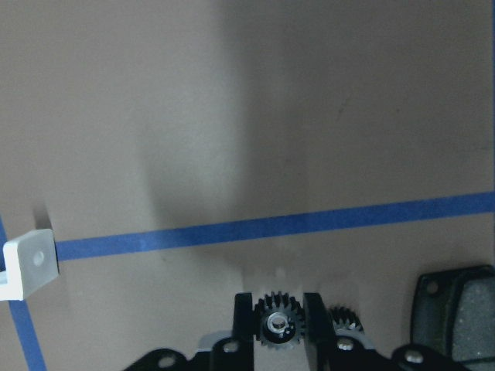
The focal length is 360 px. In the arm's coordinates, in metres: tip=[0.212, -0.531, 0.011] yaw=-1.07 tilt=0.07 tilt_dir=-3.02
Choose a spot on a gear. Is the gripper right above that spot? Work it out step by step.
Gear: pixel (278, 325)
Where the gripper would land: (277, 315)
Gap right in the picture ~ 0.001 m
Gap up in the picture ~ 0.003 m
Picture right, in the arm's axes = (cos(yaw), sin(yaw)) = (cos(-1.07), sin(-1.07)) = (0.480, -0.877)
Picture up, in the arm's axes = (-sin(yaw), cos(yaw)) = (0.877, 0.480)
Move = gap right * picture right + gap up * picture up = 0.001 * (0.480, -0.877) + 0.003 * (0.877, 0.480) = (0.003, 0.001) m
Target = tip + move = (0.212, -0.531) + (0.003, 0.001) = (0.215, -0.530) m
Length of the move = sqrt(0.003**2 + 0.001**2) = 0.003 m
Lined up (within 0.02 m)? 0.003 < 0.02, so yes
